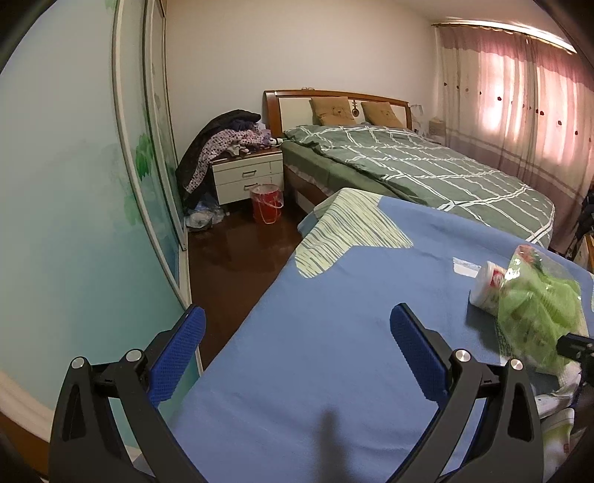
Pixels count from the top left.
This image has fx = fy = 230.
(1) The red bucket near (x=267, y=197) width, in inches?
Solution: approximately 9.4 in
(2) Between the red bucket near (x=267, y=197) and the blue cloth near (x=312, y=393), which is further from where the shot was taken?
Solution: the red bucket
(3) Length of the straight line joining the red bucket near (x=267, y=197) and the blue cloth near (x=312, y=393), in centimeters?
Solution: approximately 166.9 cm
